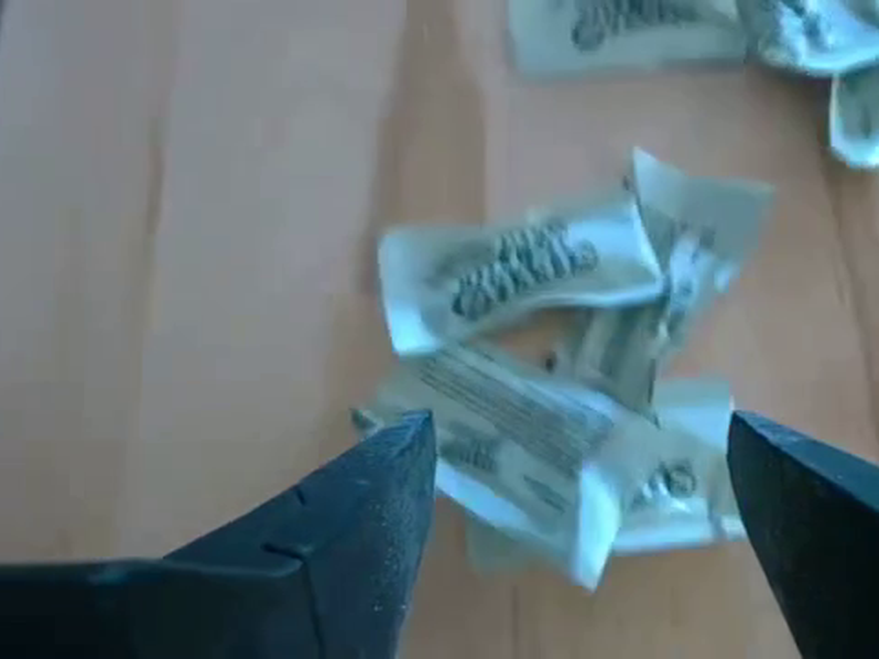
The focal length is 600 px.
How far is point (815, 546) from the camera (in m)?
0.079
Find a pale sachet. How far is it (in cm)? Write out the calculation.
Position in the image: (469, 275)
Edge pixels: (383, 296), (645, 235)
Size in the image = √((645 - 383)² + (296 - 235)²) = 269 px
Physical size ≈ 5.9 cm
Distance = focal length · physical size / size in the image = 600 · 5.9 / 269 = 13.2 cm
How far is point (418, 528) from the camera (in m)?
0.095
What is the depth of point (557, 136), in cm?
14.5
